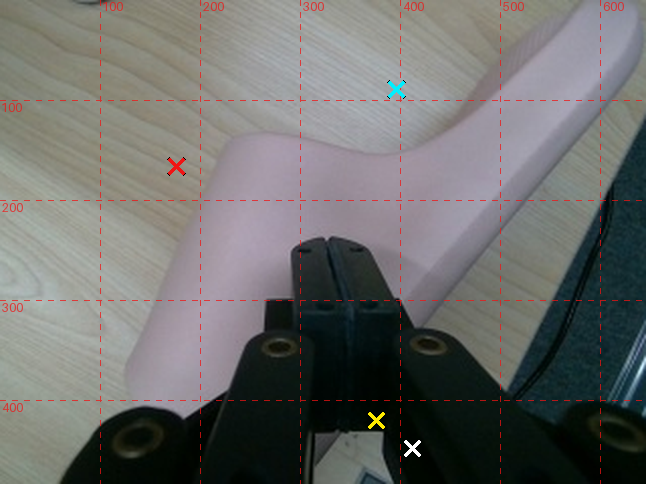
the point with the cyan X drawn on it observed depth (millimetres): 231
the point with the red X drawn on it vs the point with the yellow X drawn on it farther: point with the red X drawn on it
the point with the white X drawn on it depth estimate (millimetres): 69
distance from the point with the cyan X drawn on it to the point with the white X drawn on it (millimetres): 198
